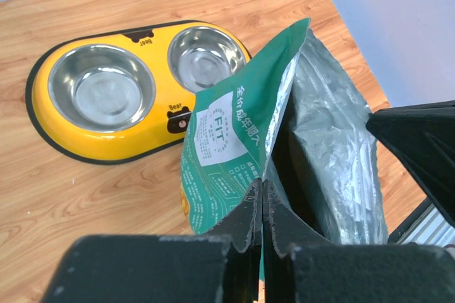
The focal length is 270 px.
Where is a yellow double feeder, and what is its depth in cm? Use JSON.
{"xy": [68, 139], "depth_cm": 39.0}
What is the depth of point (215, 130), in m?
0.208
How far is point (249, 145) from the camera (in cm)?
17.7
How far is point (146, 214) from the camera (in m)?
0.431
